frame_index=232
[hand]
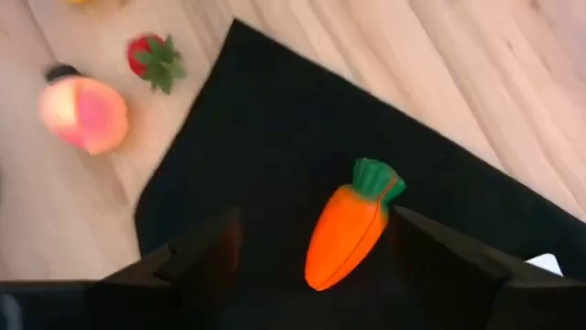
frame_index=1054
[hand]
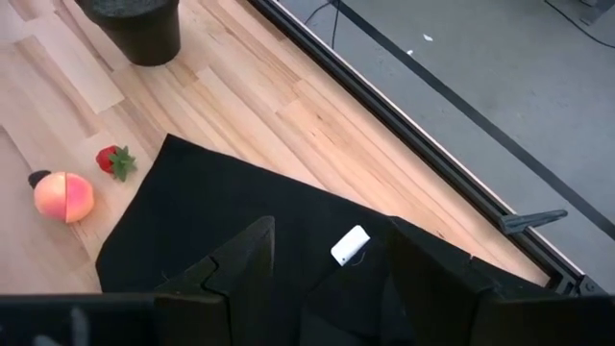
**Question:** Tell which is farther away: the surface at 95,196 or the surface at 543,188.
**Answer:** The surface at 543,188

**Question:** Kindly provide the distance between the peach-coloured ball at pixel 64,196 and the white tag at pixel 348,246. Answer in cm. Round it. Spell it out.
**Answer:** Thirty-one centimetres

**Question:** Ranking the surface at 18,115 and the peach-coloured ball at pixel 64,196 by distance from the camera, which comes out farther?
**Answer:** The surface at 18,115

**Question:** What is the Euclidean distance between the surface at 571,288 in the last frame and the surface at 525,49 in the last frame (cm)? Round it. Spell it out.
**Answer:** One hundred ninety-six centimetres

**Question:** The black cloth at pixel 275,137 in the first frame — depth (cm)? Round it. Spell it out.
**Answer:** Twenty-two centimetres

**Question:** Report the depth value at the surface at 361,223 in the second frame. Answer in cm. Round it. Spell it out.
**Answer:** Thirty-eight centimetres

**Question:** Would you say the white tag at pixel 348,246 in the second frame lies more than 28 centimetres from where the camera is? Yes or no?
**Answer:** Yes

